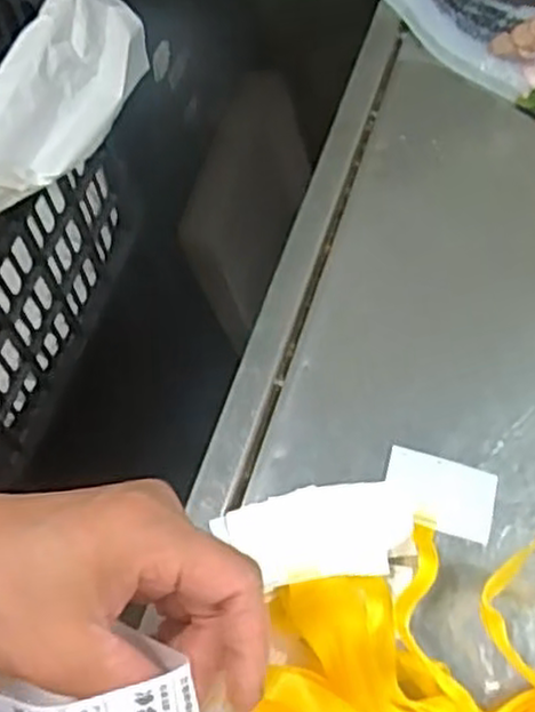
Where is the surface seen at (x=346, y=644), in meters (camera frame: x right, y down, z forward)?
(0.037, 0.132, 0.376)

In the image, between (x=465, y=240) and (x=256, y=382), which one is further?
(x=465, y=240)

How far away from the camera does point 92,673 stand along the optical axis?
26.7 centimetres

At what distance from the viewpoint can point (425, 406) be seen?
0.464m

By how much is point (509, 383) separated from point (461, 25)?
0.285 m

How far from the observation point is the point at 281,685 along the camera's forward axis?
0.356m

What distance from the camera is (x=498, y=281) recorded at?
505 mm

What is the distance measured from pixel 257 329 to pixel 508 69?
28.3 centimetres

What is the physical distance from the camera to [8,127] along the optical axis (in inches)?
20.28

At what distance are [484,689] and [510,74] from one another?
40.8 cm

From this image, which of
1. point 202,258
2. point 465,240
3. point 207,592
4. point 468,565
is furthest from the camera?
point 202,258

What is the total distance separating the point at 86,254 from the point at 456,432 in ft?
1.291

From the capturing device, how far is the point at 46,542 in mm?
264

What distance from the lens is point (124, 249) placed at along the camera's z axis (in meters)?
0.784

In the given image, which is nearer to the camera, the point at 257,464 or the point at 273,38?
the point at 257,464

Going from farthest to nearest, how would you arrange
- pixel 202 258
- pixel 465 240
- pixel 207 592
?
pixel 202 258 > pixel 465 240 > pixel 207 592

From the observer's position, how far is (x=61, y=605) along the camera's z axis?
0.261 m

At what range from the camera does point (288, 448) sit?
1.478ft

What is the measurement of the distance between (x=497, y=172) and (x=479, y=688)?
322 millimetres

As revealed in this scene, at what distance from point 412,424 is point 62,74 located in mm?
327

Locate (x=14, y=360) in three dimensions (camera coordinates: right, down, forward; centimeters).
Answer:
(-19.8, 0.3, 64.7)

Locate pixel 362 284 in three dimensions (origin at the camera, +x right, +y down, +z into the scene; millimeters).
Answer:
(60, -45, 506)
